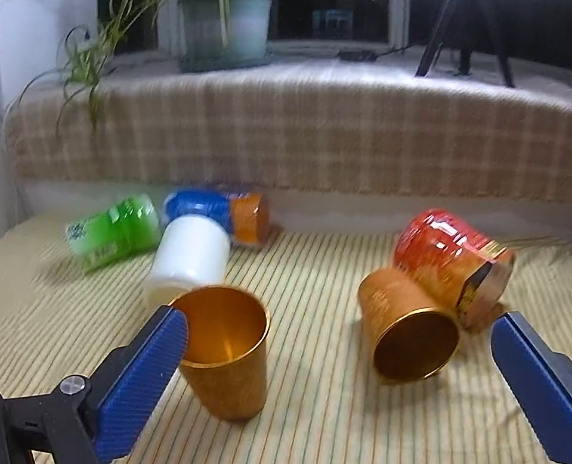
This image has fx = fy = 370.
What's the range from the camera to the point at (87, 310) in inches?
Around 13.8 inches.
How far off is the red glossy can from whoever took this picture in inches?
11.3 inches from the camera.
